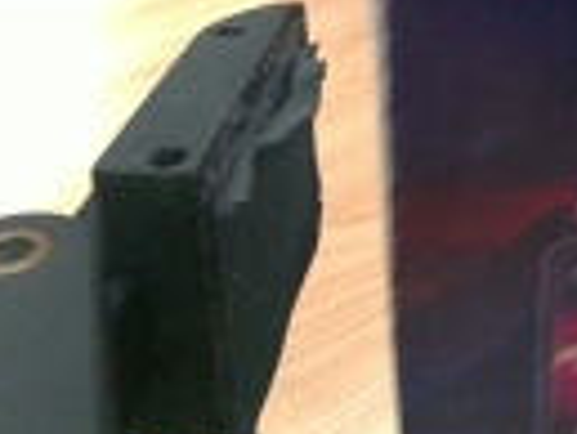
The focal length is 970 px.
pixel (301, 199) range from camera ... 4.0 inches.
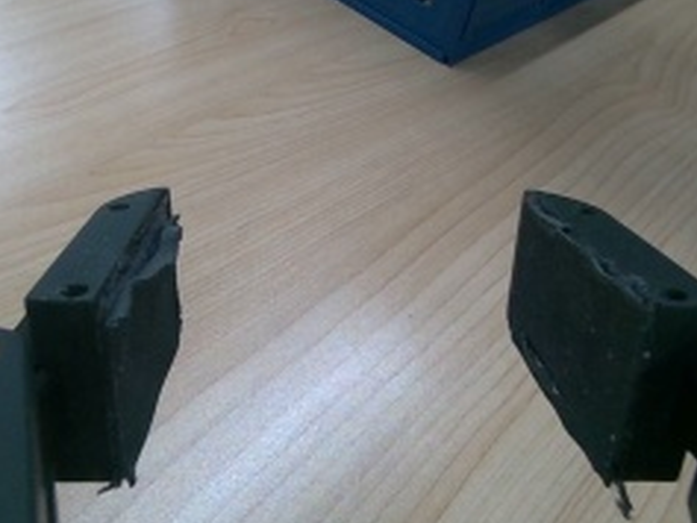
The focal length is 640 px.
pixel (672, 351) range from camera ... 3.1 inches.
